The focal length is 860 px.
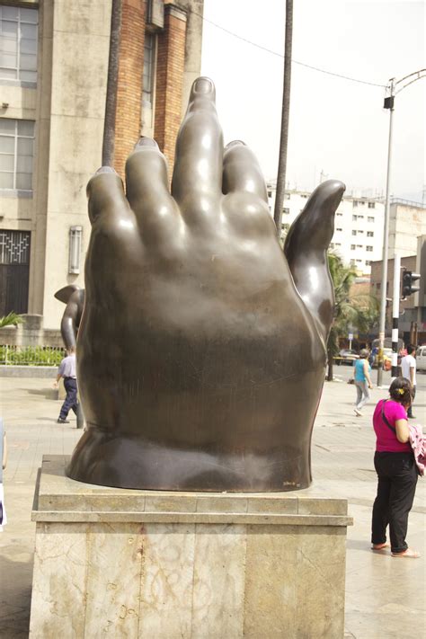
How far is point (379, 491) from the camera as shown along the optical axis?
25.7 ft

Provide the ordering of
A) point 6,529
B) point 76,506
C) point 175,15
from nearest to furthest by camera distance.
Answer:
point 76,506 < point 6,529 < point 175,15

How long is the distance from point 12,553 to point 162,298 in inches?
125

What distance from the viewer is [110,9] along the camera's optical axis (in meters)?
27.0

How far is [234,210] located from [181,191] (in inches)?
13.8

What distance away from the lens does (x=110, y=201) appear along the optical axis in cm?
524

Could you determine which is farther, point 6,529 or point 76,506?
point 6,529

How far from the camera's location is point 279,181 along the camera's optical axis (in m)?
23.2

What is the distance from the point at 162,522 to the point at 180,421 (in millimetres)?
586

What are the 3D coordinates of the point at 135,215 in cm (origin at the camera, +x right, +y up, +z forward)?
(-47, 63, 519)

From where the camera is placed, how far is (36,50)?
27.7 m

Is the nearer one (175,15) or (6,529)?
(6,529)

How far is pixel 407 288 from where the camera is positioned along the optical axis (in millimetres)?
21203

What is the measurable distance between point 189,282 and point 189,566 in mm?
1610

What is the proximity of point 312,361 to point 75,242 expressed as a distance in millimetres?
22508

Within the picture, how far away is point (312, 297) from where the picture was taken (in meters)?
5.50

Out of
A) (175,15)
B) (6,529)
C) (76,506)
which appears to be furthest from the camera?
(175,15)

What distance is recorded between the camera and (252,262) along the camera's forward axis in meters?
5.11

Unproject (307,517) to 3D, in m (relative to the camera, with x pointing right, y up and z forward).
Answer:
(0.54, -1.12, 4.88)

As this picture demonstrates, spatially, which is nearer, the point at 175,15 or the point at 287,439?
the point at 287,439

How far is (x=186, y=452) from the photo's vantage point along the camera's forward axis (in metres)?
5.01

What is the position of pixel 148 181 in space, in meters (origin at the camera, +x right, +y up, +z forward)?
(-0.39, 0.84, 5.27)

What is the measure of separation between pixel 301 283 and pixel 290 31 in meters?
18.6
